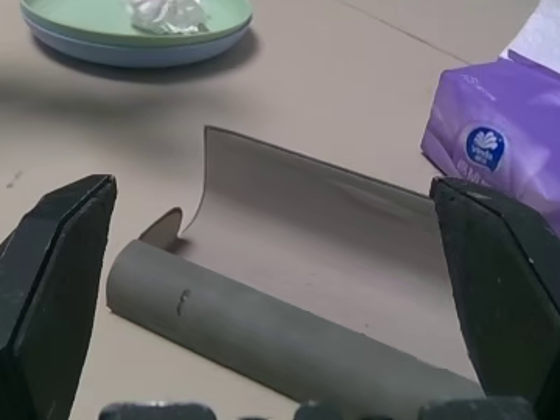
Range to the plates at pixel (86, 10) (cm)? A rough figure will do.

50 centimetres

The spot at (165, 140) or the spot at (198, 229), which one's closer?

the spot at (198, 229)

Does the spot at (395, 413) or the spot at (64, 2) sit farther from the camera?

the spot at (64, 2)

How far away does the spot at (120, 117) sit from the point where this was shot (cm)? A rough figure will do.

39 centimetres

What's the depth of the spot at (98, 140) in this frame (cm)? A rough figure will do.

36 centimetres

Give me the range from the camera to the spot at (416, 151). (Unit: cm) A rough figure will do.

41 centimetres

Could you work out the distance between the spot at (120, 117) and the spot at (416, 151) (cm)? A rough figure will do.

19 centimetres

